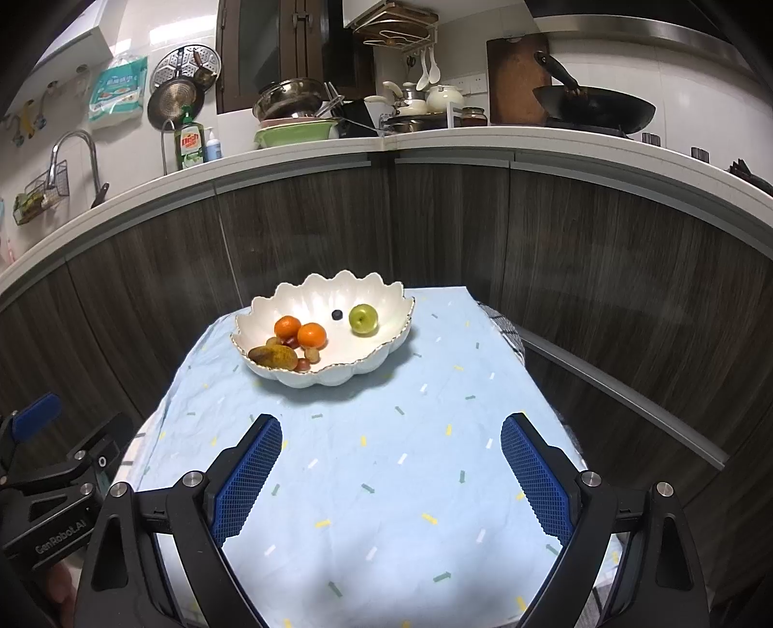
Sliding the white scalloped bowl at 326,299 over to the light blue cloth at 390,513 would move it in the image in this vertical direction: down.
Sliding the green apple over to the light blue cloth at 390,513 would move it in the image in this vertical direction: down.
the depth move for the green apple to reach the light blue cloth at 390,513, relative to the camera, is closer
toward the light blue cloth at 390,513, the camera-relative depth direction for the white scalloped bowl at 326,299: closer
